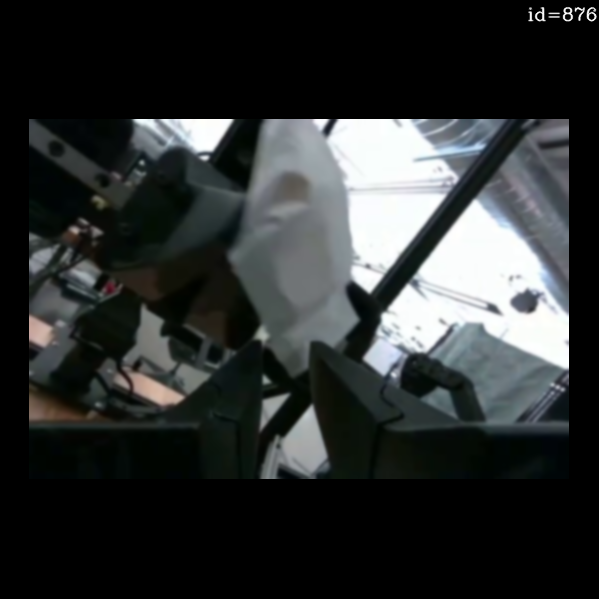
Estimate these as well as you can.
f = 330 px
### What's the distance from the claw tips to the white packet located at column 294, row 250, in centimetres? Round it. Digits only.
5

